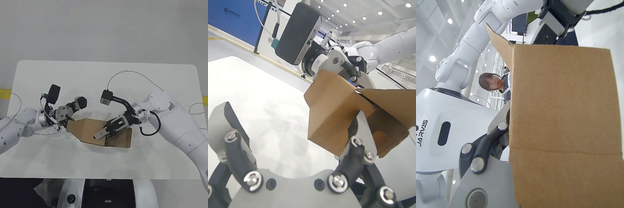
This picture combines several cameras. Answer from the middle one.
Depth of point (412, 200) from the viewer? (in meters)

~0.325 m

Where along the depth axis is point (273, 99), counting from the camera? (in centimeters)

~47.4 cm

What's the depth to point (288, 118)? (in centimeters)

~43.5 cm

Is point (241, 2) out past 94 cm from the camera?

yes

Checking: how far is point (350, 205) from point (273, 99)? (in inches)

~18.3 in

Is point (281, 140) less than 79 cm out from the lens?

yes

